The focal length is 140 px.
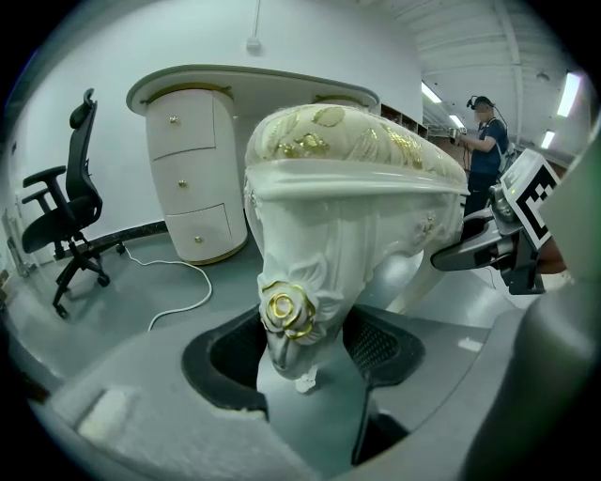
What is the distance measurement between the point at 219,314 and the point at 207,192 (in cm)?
43.8

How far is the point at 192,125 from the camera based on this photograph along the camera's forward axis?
32.9cm

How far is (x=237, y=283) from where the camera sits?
0.49m

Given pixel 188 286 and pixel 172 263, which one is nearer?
pixel 188 286

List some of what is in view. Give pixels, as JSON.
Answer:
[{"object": "table", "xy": [253, 81]}, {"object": "stool", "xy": [347, 178]}, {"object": "white cable", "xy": [209, 289]}]

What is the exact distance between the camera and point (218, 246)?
567 millimetres

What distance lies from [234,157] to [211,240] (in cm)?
39.1

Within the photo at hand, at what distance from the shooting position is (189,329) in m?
0.32

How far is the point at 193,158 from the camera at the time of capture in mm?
386

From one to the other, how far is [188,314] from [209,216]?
371mm

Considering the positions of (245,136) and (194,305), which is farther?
(245,136)

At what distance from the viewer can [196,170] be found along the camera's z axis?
0.41 m

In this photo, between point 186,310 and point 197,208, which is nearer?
point 186,310

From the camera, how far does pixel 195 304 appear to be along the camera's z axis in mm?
393

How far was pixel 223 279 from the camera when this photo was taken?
506 mm

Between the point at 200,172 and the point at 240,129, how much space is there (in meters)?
0.60

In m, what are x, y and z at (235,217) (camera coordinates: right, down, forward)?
(-0.309, -0.095, 0.623)

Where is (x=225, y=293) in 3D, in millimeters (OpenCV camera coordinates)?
(-267, 198, 448)
